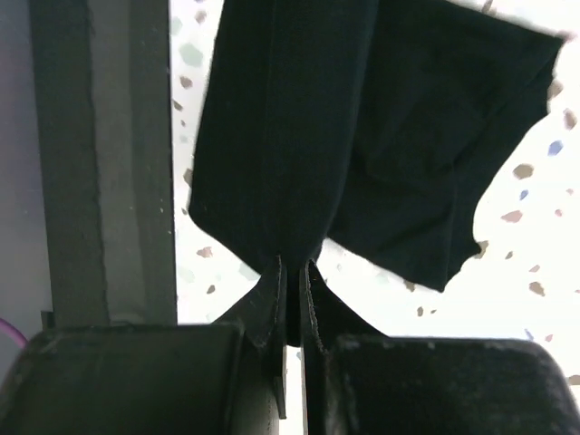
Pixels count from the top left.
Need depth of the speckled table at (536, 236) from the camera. 32.1 cm
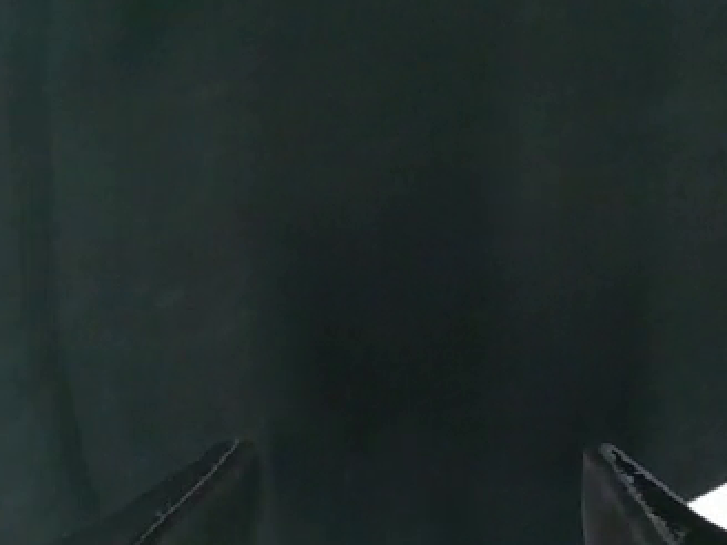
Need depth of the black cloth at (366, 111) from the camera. 14.5 cm
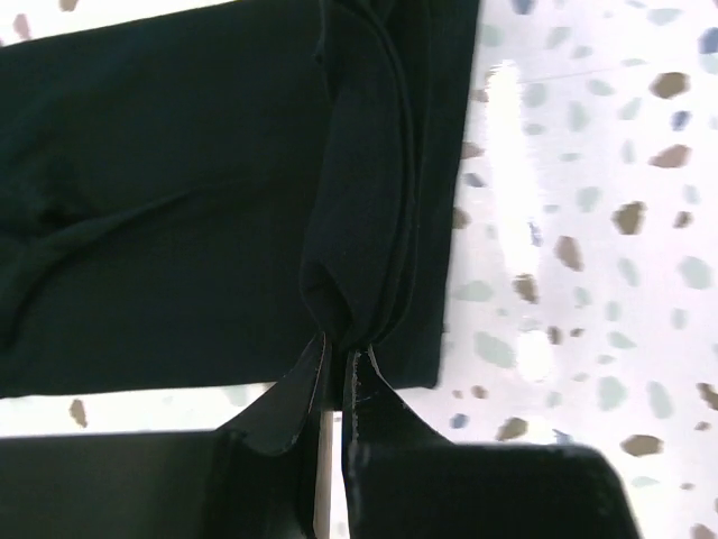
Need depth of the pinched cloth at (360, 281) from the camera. 14.7 cm
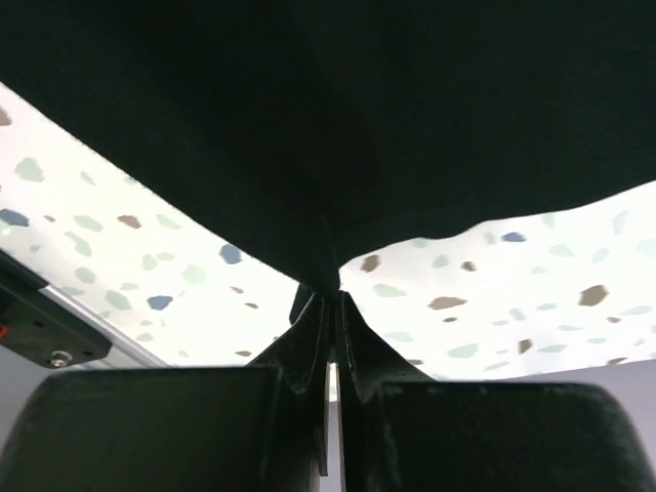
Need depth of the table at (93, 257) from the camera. 22.8 cm
